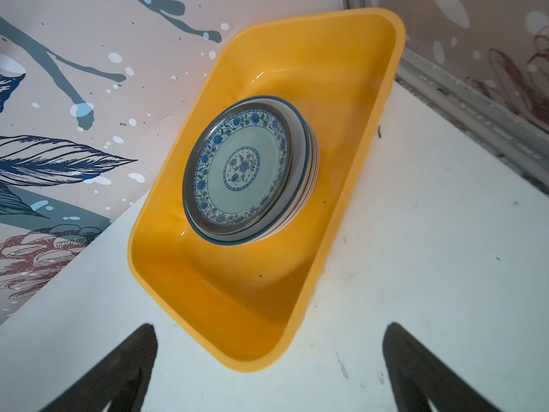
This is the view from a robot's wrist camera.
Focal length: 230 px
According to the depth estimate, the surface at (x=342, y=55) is 0.29 metres from the camera.
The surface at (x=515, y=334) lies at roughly 0.18 metres from the camera.
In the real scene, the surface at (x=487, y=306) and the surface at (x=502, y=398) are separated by 0.06 metres, point to point.
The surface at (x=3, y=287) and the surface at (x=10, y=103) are 0.41 metres apart.
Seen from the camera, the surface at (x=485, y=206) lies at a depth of 0.21 metres.
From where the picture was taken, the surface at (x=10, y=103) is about 0.28 metres away.
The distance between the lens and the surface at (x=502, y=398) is 0.17 metres.
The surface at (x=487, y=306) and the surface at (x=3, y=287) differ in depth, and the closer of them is the surface at (x=487, y=306).
